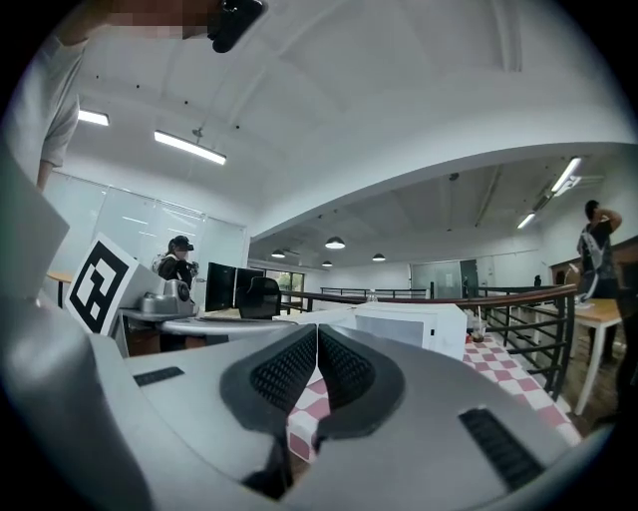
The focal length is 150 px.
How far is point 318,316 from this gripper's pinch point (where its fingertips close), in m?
0.407

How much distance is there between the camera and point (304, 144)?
2.553 metres

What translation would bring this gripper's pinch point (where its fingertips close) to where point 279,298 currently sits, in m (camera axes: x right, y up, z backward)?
(-0.430, -0.450, -1.437)

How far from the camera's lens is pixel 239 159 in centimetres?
274.4

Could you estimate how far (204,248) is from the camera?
2.702 metres

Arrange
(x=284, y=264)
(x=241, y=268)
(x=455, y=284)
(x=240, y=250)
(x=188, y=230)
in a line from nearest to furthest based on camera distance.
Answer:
(x=241, y=268), (x=188, y=230), (x=240, y=250), (x=455, y=284), (x=284, y=264)

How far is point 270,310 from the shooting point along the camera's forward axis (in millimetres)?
1424

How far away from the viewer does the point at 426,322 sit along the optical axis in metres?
0.428

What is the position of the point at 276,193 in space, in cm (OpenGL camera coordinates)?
(-92.1, 123.6, -298.2)

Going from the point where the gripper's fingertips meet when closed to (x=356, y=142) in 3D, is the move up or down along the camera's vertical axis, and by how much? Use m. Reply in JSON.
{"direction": "up", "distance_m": 1.524}

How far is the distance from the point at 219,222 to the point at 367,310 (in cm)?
352.0

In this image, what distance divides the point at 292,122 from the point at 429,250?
5255 millimetres

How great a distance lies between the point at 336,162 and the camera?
1.921 m

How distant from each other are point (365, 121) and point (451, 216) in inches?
143.50

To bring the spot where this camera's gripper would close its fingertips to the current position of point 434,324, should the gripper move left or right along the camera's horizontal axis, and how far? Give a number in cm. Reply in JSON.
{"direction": "right", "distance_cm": 39.0}

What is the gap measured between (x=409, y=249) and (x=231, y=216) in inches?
217.48

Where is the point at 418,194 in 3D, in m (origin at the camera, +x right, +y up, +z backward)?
(2.277, 1.348, -3.031)

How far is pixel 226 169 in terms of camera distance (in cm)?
278.9

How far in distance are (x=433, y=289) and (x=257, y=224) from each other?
18.956 feet

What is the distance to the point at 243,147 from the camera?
2.494m

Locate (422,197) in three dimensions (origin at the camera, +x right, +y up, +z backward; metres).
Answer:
(2.433, 1.312, -3.093)

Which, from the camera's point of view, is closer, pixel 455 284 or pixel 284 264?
pixel 455 284

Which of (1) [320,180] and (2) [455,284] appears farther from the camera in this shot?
(2) [455,284]

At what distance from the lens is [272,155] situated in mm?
2764

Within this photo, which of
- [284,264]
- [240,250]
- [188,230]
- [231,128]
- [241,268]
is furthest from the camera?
[284,264]

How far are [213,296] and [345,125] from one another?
111.85 inches

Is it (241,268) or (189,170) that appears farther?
(189,170)
